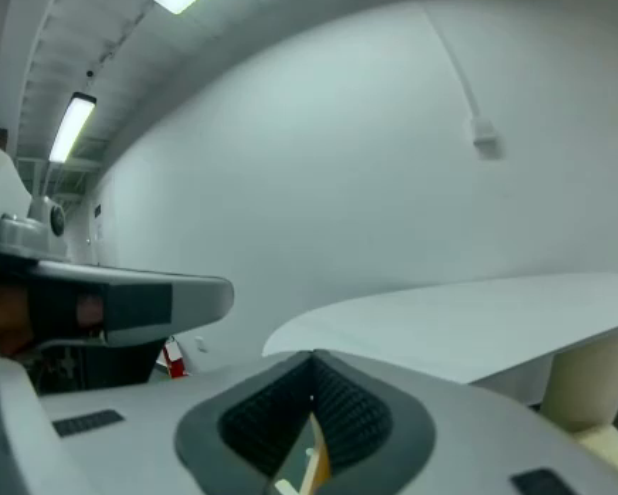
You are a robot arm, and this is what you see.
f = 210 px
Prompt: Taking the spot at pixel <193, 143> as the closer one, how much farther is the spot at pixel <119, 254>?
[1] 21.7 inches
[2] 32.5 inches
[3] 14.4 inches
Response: 1

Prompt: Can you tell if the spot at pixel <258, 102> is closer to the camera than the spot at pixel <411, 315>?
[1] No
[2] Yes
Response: 1

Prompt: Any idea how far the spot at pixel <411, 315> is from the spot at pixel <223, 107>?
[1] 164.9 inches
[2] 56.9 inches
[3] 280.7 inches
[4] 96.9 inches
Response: 2

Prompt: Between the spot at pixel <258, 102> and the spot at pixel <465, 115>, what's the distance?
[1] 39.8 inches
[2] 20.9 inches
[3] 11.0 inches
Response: 1

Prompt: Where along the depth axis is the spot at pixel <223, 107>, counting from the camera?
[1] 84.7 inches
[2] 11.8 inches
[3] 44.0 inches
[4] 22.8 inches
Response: 3

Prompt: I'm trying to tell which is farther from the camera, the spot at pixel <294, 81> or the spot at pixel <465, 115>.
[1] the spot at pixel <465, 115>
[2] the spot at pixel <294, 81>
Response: 2

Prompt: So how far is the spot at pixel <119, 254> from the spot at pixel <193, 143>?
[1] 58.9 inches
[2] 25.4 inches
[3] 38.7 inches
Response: 1

